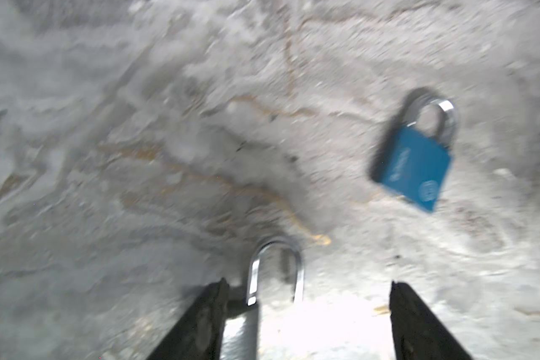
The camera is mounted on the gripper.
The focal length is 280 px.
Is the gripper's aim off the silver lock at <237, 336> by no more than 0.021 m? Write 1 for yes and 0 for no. 0
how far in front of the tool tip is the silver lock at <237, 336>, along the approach About 0.016 m.
